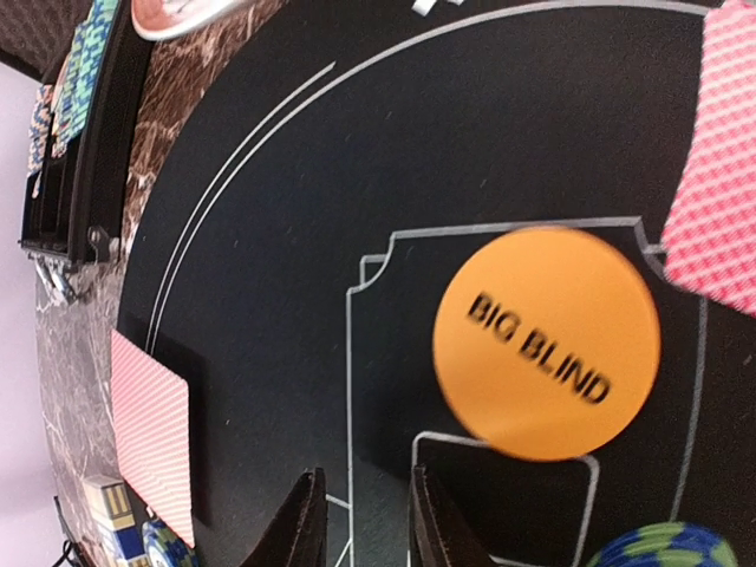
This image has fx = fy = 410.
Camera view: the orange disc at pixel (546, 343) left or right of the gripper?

It's right for the orange disc at pixel (546, 343).

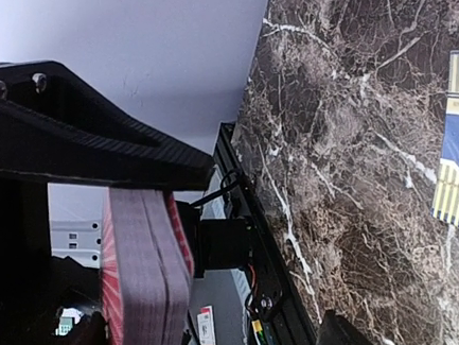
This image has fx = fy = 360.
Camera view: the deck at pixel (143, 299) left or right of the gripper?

It's left for the deck at pixel (143, 299).

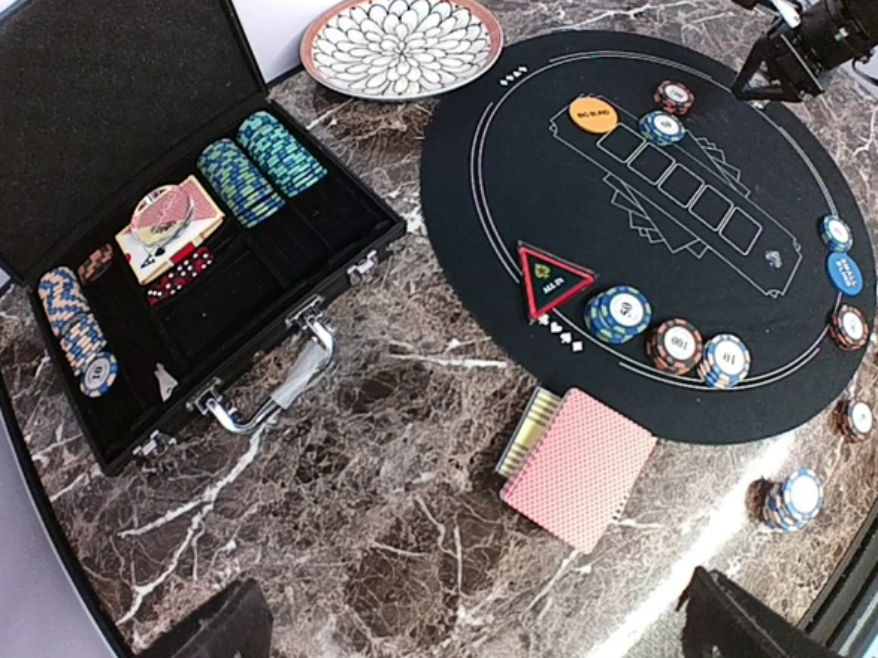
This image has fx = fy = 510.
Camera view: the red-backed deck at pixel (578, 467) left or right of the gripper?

It's right for the red-backed deck at pixel (578, 467).

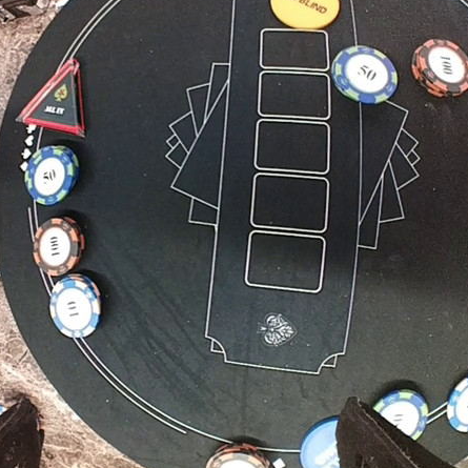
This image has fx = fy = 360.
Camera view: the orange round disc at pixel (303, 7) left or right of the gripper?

It's right for the orange round disc at pixel (303, 7).

